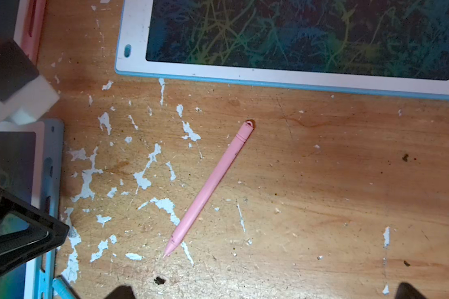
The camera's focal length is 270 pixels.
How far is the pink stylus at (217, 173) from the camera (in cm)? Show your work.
Real span ≈ 11.8 cm
Endpoints: (165, 255), (251, 121)
Span in the image = √((251 − 165)² + (255 − 121)²) = 159 px
Distance from the camera = focal length × real span ÷ span in the image = 270 × 11.8 ÷ 159 = 20.0 cm
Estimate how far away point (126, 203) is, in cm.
22.6
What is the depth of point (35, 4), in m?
0.259
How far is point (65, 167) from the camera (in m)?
0.240
